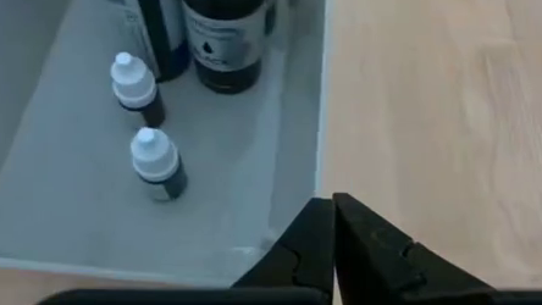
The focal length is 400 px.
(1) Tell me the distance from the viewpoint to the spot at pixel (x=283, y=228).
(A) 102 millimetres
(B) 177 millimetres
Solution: (B)
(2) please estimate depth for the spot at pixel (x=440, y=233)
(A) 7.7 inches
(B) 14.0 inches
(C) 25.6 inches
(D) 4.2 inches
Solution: (A)
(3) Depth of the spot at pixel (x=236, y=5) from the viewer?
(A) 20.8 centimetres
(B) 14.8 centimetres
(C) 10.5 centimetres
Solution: (B)
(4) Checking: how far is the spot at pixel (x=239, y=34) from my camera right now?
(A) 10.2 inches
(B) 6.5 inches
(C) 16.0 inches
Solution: (B)
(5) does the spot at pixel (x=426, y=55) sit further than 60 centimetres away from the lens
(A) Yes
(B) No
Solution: (B)
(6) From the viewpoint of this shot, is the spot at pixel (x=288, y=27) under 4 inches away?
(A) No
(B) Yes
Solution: (A)
